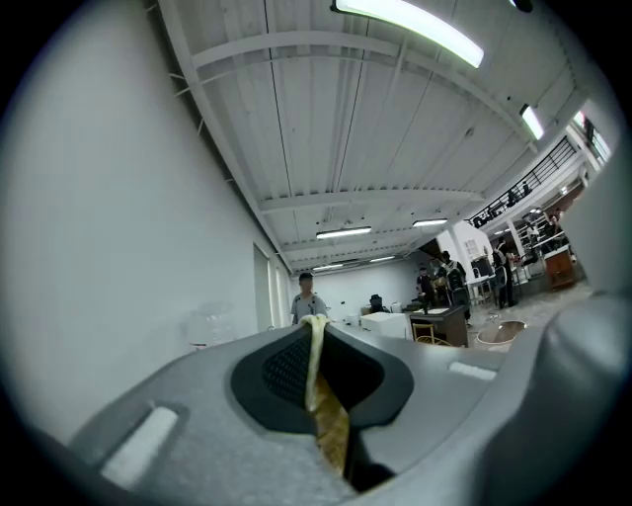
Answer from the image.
1. What's the distance to the surface at (297, 175) from the camera position, in feet? Round it. Reply in plain English.
It's about 6 ft away.
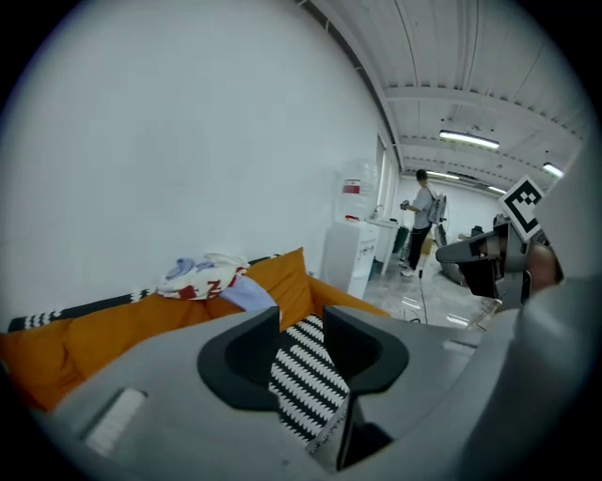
2. What's the distance to the surface at (350, 118) from the camera position, in feet? Round it. Reply in plain English.
It's about 4 ft away.
